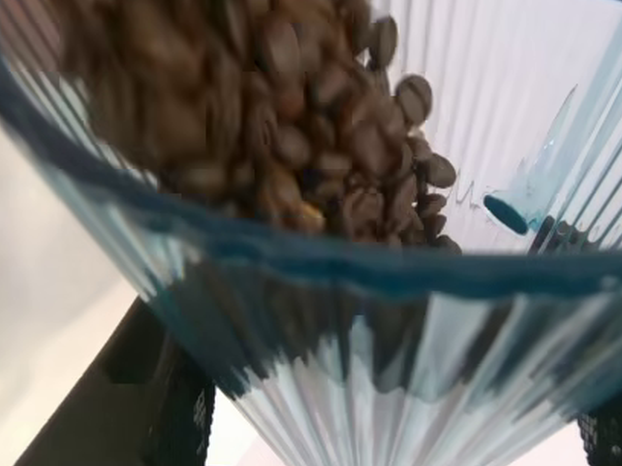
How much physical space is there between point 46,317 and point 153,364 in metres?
0.17

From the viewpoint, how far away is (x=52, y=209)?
0.20m

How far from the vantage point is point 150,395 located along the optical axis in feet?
0.24

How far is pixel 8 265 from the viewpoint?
0.19 metres

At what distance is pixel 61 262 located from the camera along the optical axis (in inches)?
8.55

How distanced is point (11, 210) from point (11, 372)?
78mm

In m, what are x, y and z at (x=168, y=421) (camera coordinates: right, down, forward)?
(-0.020, 0.027, 0.071)

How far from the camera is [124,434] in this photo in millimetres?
68

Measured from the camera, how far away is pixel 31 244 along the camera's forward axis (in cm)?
19.9

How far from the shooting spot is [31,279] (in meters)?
0.21

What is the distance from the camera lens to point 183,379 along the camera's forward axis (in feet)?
0.26

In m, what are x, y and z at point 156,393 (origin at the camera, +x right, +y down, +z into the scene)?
(-0.022, 0.023, 0.073)
